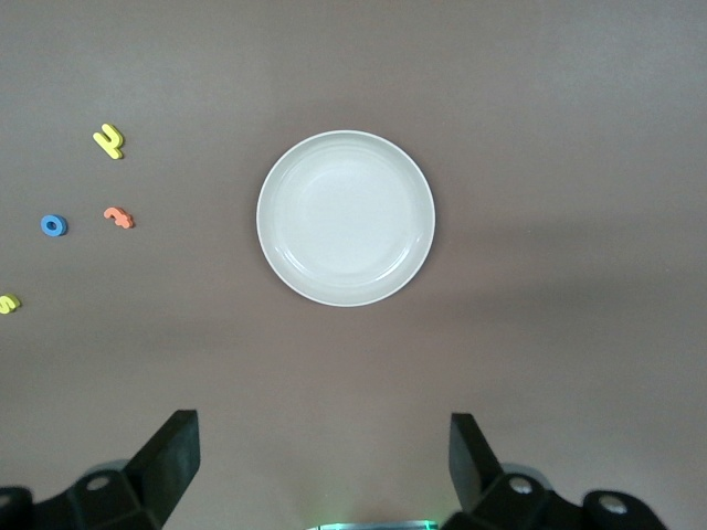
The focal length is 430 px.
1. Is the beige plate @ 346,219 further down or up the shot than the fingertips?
The beige plate @ 346,219 is further up in the shot.
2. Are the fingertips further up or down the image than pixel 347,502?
The fingertips are further up in the image.
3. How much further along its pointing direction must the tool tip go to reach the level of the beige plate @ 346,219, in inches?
13 in more.
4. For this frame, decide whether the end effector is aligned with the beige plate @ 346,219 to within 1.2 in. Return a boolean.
false
